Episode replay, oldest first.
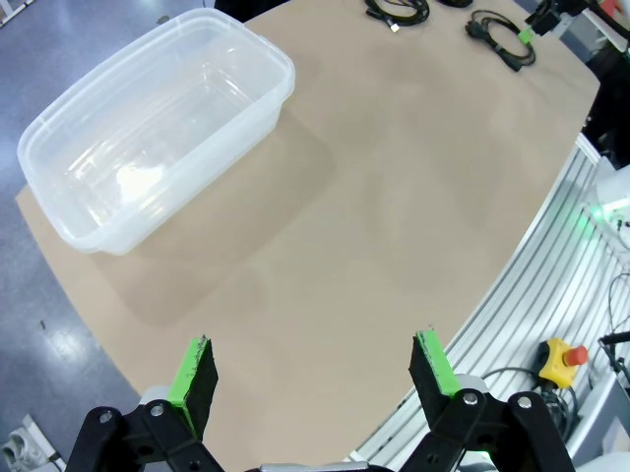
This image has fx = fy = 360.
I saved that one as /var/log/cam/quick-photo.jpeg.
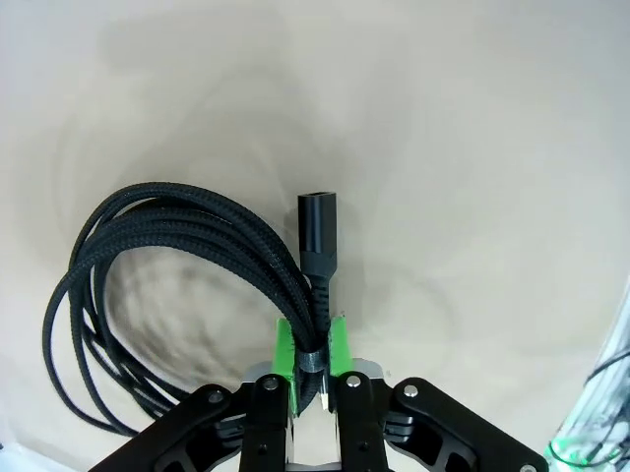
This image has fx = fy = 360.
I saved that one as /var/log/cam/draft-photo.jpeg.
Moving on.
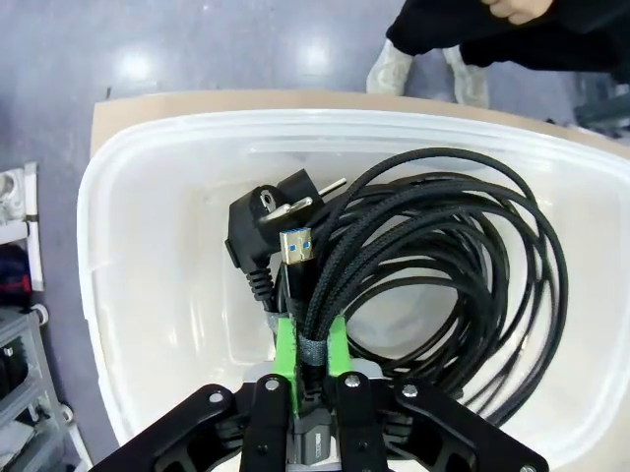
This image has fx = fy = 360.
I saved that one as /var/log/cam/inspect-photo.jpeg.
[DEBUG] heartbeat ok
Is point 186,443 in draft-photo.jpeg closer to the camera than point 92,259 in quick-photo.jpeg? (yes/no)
yes

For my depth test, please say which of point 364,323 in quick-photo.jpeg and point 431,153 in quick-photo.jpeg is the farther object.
point 431,153 in quick-photo.jpeg

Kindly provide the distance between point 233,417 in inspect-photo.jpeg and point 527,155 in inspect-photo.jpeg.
17.7 centimeters

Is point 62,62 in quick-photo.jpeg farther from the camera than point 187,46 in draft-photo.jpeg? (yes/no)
yes

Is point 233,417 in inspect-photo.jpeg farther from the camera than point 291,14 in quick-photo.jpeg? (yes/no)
no

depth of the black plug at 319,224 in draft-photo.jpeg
13.3 centimeters

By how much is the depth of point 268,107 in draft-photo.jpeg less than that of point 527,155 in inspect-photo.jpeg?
2.4 centimeters

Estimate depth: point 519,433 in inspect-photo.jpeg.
21.0 centimeters

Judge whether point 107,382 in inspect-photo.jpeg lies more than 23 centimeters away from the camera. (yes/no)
no

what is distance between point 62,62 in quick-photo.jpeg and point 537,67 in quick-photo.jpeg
227.8 centimeters

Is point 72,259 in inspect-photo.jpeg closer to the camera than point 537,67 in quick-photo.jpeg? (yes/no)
no

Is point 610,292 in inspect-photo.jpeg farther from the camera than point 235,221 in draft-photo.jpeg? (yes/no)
yes

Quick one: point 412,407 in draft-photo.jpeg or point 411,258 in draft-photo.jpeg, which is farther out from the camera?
point 411,258 in draft-photo.jpeg

